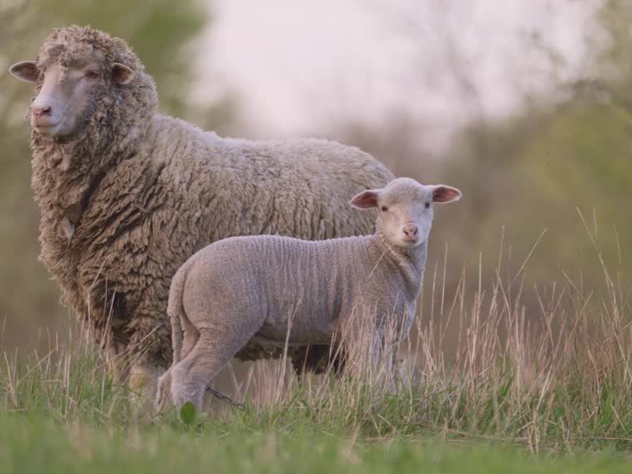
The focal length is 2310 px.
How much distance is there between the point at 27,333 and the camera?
40101mm

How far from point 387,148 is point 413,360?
123 ft

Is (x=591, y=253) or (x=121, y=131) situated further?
(x=591, y=253)

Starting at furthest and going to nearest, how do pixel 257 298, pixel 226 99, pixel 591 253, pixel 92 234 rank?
pixel 226 99, pixel 591 253, pixel 92 234, pixel 257 298

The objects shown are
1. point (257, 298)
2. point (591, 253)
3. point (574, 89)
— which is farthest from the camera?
point (591, 253)

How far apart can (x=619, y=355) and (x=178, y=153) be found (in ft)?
11.2

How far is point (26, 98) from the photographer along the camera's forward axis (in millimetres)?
32318

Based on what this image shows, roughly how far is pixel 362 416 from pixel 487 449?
161 centimetres

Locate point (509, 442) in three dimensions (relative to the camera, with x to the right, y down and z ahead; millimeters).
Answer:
(938, 992, 11152)

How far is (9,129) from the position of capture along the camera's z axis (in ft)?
101

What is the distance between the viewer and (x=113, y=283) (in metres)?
14.0

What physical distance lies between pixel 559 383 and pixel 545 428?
0.97 meters

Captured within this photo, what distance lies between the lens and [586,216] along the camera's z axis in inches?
1528

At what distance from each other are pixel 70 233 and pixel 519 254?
2845cm

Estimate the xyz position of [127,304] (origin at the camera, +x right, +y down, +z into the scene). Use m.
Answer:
(-1.15, 0.41, 14.00)

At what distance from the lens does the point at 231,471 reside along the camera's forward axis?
26.1 feet

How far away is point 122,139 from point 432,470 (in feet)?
20.3

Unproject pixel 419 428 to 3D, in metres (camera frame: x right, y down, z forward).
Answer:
(0.51, 0.94, 11.40)

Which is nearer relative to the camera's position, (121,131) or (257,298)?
(257,298)

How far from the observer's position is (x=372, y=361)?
39.7ft

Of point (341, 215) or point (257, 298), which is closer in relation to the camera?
point (257, 298)

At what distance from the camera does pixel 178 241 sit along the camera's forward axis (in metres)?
14.1

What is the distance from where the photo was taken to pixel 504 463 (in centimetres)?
911
